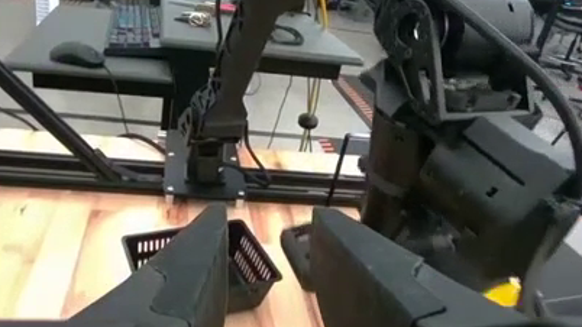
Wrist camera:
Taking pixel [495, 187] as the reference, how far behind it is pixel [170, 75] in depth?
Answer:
approximately 70.8 centimetres
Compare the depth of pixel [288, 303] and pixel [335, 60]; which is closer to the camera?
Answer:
pixel [288, 303]
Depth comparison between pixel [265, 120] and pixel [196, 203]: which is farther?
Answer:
pixel [265, 120]
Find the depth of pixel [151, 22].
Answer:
approximately 118.3 centimetres
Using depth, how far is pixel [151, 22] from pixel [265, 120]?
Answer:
approximately 160.4 centimetres
